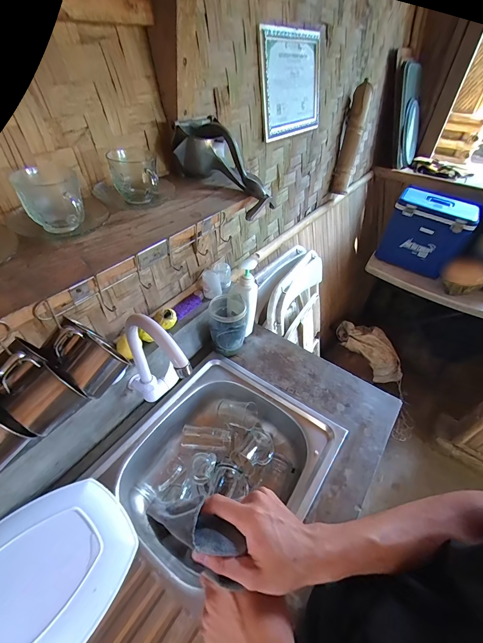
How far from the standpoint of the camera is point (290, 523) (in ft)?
1.085

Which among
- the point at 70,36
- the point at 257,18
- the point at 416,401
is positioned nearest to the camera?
the point at 70,36

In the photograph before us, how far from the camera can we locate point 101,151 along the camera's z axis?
1.742 ft

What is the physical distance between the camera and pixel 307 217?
1285mm

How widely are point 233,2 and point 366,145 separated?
119.6cm

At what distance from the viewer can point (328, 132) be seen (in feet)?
3.952

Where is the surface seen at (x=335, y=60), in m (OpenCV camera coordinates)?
(0.361, -1.000, 1.130)

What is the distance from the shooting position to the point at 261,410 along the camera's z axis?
0.774 meters

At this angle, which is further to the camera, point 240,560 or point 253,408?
point 253,408

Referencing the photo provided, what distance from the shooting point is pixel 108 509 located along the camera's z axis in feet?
1.811

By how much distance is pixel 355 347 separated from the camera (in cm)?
170.0

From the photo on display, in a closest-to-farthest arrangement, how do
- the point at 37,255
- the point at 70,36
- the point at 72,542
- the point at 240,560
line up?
1. the point at 240,560
2. the point at 37,255
3. the point at 70,36
4. the point at 72,542

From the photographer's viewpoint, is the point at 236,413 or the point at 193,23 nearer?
the point at 193,23

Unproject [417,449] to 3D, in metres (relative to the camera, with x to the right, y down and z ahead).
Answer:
(0.903, 0.656, 1.518)

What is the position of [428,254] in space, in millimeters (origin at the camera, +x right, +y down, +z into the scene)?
(962, -346, 1519)

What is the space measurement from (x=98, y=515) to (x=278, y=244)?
3.191 ft

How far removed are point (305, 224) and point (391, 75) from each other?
1012mm

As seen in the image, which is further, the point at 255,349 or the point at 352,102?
the point at 352,102

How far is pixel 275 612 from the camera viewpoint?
0.984ft

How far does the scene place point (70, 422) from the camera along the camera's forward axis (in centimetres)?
58.4

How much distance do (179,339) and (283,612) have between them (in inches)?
22.18

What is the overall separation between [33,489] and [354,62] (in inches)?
72.73

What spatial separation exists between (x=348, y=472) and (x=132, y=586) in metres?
0.445
